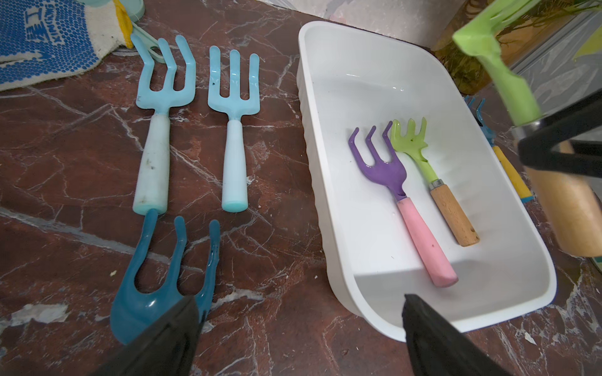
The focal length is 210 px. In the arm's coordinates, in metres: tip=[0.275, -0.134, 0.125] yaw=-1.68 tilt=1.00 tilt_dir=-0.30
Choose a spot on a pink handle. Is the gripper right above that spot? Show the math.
Pink handle: pixel (428, 242)
Spot straight below the gripper: (263, 307)
Offset right in the picture ≈ 0.183 m
Offset up in the picture ≈ 0.061 m
Picture right, in the arm's axes = (cos(yaw), sin(yaw)) = (cos(-1.68), sin(-1.68)) = (-0.109, -0.994)
Picture up, in the arm's axes = (-sin(yaw), cos(yaw)) = (0.994, -0.109)
Move = offset right · picture right + offset up · picture up = 0.183 · (-0.109, -0.994) + 0.061 · (0.994, -0.109) = (0.041, -0.189) m
New position = tip + move = (0.275, -0.134) + (0.041, -0.189) = (0.316, -0.323) m
Length of the move = √(0.041² + (-0.189)²) = 0.193 m
Lined up (within 0.02 m)? 0.193 ≥ 0.02, so no
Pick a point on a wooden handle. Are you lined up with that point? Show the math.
Wooden handle: pixel (455, 214)
Spot straight below the gripper: (263, 307)
Offset right in the picture ≈ 0.243 m
Offset up in the picture ≈ 0.101 m
Picture right, in the arm's axes = (cos(yaw), sin(yaw)) = (cos(-1.68), sin(-1.68)) = (-0.109, -0.994)
Picture up, in the arm's axes = (-sin(yaw), cos(yaw)) = (0.994, -0.109)
Move = offset right · picture right + offset up · picture up = 0.243 · (-0.109, -0.994) + 0.101 · (0.994, -0.109) = (0.074, -0.253) m
New position = tip + move = (0.275, -0.134) + (0.074, -0.253) = (0.349, -0.387) m
Length of the move = √(0.074² + (-0.253)²) = 0.264 m
Lined up (within 0.02 m)? 0.264 ≥ 0.02, so no
